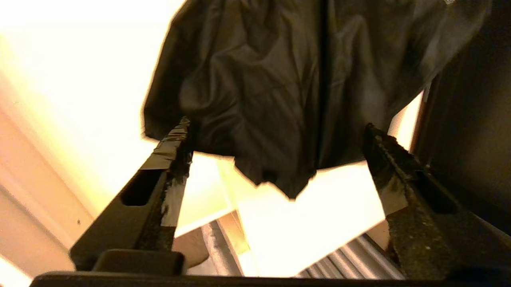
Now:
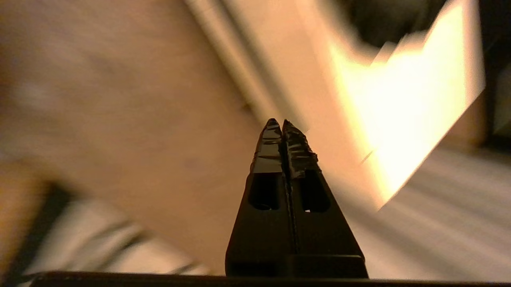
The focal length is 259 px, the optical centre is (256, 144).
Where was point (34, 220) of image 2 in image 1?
out of view
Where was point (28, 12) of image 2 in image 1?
out of view
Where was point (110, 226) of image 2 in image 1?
out of view
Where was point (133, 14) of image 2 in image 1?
out of view
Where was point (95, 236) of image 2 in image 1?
out of view
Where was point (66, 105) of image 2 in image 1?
out of view
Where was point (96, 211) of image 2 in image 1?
out of view
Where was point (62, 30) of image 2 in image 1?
out of view
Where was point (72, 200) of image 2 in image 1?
out of view
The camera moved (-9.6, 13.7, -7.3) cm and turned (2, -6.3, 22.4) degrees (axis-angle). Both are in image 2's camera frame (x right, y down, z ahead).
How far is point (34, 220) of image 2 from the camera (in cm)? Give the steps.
Same point in image 1: out of view, so can't triangulate
Depth ≈ 54.6 cm
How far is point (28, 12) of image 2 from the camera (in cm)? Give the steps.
Same point in image 1: out of view, so can't triangulate
Depth ≈ 46.5 cm
